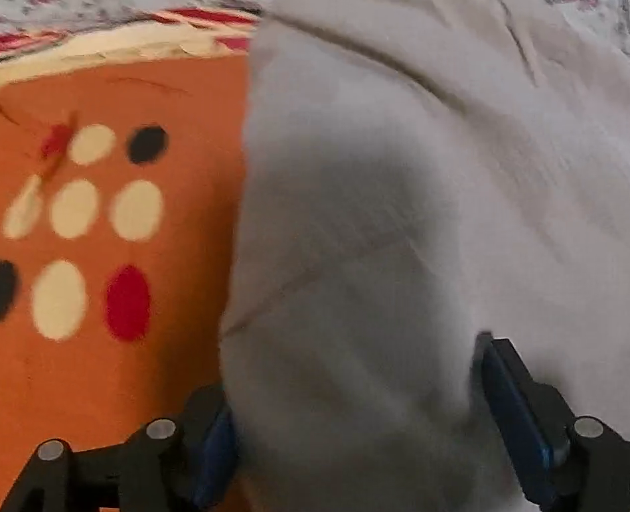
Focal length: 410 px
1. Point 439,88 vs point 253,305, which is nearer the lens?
Pretty sure it's point 253,305.
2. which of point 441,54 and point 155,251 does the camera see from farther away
Point 155,251, it's more distant.
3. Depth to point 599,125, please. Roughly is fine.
Its depth is about 13 cm.
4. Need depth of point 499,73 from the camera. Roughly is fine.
13 cm.
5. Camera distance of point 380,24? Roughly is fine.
Roughly 13 cm from the viewpoint.
